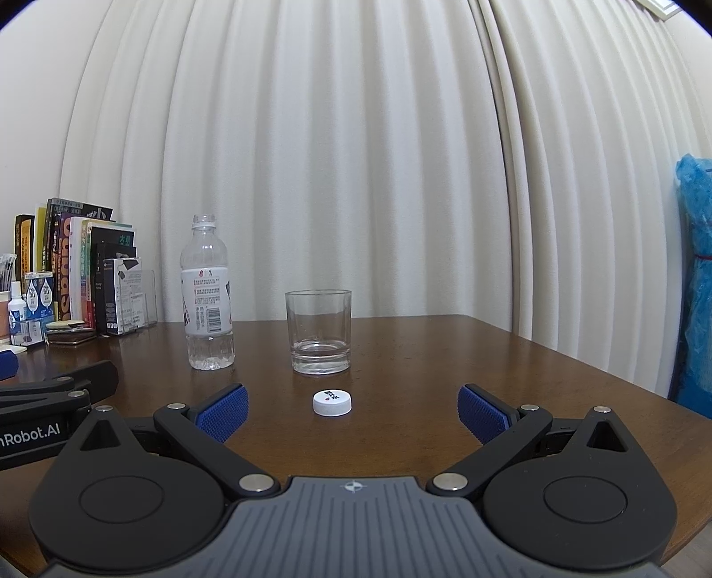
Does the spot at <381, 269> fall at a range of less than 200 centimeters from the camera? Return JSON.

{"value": true}

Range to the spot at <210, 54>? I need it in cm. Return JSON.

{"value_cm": 67.7}

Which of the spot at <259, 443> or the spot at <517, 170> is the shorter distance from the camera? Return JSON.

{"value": "spot at <259, 443>"}

